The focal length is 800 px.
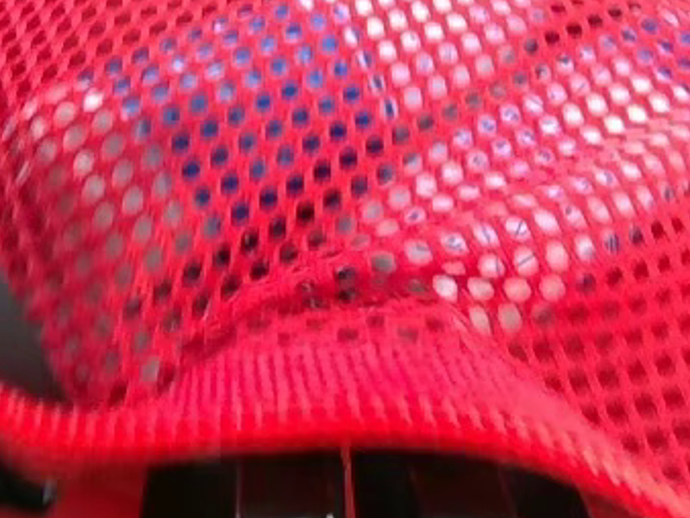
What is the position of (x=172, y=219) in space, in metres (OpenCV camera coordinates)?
(-0.018, -0.004, 0.083)

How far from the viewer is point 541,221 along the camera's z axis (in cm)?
8.8

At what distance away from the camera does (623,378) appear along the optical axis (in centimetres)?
8.5

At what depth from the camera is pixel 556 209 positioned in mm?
89

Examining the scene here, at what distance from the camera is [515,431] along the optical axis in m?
0.065

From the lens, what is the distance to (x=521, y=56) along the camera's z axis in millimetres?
102

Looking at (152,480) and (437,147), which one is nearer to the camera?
(152,480)

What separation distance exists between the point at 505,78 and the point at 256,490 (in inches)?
2.44

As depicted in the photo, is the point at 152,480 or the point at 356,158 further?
the point at 356,158

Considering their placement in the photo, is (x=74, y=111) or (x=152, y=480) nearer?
(x=152, y=480)

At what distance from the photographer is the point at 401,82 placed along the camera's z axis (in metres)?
0.097

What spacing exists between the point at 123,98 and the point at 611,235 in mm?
57

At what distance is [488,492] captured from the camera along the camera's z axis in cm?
6.4

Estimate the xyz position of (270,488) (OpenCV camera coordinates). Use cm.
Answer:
(-0.6, 1.8, 6.2)

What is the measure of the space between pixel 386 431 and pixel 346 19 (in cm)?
5.8

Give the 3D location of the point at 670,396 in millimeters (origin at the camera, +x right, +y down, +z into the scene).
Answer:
(34, 14, 88)

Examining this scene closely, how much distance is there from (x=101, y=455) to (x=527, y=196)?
54 millimetres

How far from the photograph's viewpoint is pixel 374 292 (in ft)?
0.273

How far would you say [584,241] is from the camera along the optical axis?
8.8 centimetres

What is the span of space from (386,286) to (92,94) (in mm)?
41
